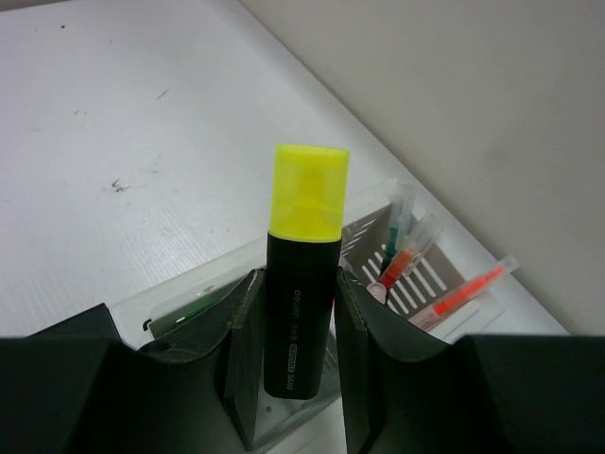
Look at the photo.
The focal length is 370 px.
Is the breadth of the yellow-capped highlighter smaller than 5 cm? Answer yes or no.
yes

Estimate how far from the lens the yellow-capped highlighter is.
The camera is 12.2 cm from the yellow-capped highlighter.

